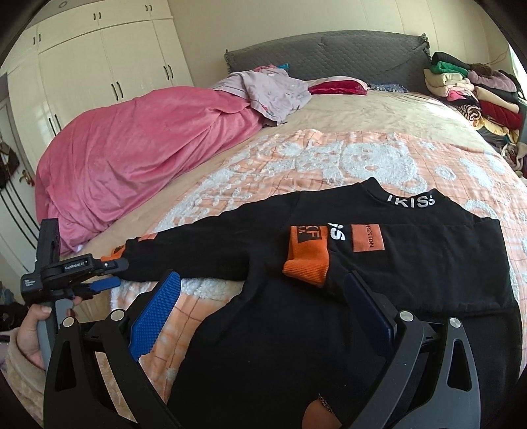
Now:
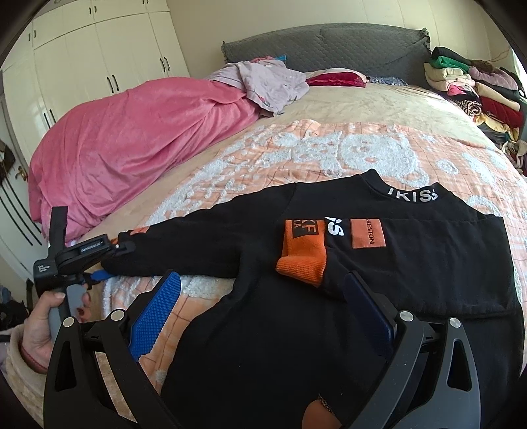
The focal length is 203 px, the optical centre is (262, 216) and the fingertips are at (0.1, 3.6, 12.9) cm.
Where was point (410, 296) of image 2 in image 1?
[408, 296]
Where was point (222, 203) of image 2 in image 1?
[229, 210]
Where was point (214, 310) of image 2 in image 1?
[224, 310]
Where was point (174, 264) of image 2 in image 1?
[182, 268]
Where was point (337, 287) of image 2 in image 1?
[339, 288]
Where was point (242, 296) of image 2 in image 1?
[251, 297]
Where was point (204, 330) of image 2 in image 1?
[214, 330]
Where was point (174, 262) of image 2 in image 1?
[182, 266]
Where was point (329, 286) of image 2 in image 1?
[332, 287]
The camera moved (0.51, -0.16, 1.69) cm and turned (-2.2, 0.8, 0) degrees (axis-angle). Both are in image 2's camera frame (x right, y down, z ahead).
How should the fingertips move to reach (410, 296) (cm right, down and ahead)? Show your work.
Same point in image 1: (408, 296)
Lens distortion: too large to triangulate
Estimated depth ~ 14.8 cm
Right of the camera ~ 14.6 cm
Down from the camera ~ 7.9 cm
Offset = (right, down, depth) - fingertips = (14.6, 7.9, 14.8) - (0.1, 3.6, 12.9) = (14.5, 4.3, 1.9) cm
Between the fingers? no
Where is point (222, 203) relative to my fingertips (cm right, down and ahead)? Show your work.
Same point in image 1: (229, 210)
Lens distortion: small
With the camera's turn undone = (229, 210) rotated by (2.2, -0.8, 0) degrees = (226, 202)
Parallax in x = 226 - 222 = 4 px, too small to triangulate
Estimated depth ~ 33.1 cm
Right of the camera = (x - centre x) * depth / focal length = (222 - 262) * 33.1 / 203 = -6.5 cm
Down from the camera = (y - centre y) * depth / focal length = (203 - 216) * 33.1 / 203 = -2.1 cm
Offset = (right, down, depth) - fingertips = (-6.5, -2.1, 33.1) - (0.1, 3.6, 12.9) = (-6.6, -5.7, 20.2) cm
Between the fingers? no
